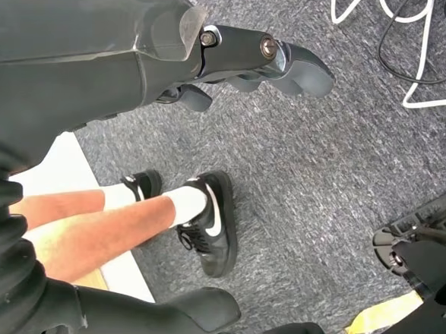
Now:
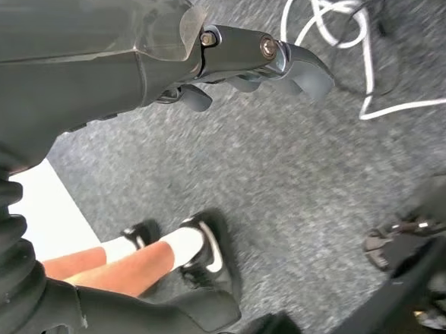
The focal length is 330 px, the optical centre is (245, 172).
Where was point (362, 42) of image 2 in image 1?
[423, 19]
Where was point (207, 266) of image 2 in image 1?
[206, 230]
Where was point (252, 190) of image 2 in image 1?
[266, 160]
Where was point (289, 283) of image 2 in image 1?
[286, 260]
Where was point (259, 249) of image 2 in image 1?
[262, 221]
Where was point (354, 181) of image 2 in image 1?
[378, 171]
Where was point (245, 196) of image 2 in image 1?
[257, 165]
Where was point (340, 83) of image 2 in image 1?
[386, 62]
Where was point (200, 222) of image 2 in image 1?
[206, 184]
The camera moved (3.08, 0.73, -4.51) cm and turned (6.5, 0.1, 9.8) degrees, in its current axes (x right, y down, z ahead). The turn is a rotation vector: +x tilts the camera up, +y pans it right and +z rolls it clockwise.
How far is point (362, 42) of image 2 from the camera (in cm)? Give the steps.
In image 1: (423, 19)
Lens distortion: small
Corrected for the turn = (423, 19) rotated by (-6.5, -0.1, -9.8) degrees = (390, 36)
Parallax in x = 390 - 362 = 28 px
Pixels from centre = 390 - 245 = 145 px
Depth = (focal length · move right - pixels from centre · move ahead) / parallax = (330 · 3.08 - 145 · (-4.51)) / 28 = (1016.4 - (-653.95)) / 28 = 1670.35 / 28 = 59.7 cm
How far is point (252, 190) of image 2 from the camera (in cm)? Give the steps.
In image 1: (266, 160)
Lens distortion: small
Corrected for the turn = (266, 160) rotated by (-6.5, -0.1, -9.8) degrees = (266, 194)
Parallax in x = 266 - 252 = 14 px
Pixels from centre = 266 - 245 = 21 px
Depth = (focal length · move right - pixels from centre · move ahead) / parallax = (330 · 3.08 - 21 · (-4.51)) / 14 = (1016.4 - (-94.71)) / 14 = 1111.11 / 14 = 79.4 cm
